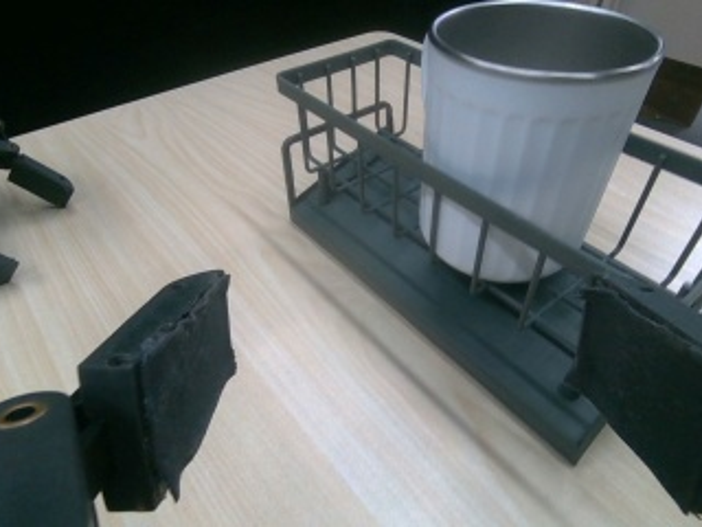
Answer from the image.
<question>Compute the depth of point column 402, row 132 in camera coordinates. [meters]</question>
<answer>I'd say 0.434 m.</answer>
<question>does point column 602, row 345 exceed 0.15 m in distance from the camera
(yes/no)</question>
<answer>No</answer>
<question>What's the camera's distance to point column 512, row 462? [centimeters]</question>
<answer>It's roughly 21.1 cm from the lens.</answer>
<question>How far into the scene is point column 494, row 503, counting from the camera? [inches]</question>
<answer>Somewhere near 7.8 in.</answer>
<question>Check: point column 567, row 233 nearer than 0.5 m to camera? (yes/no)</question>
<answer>Yes</answer>
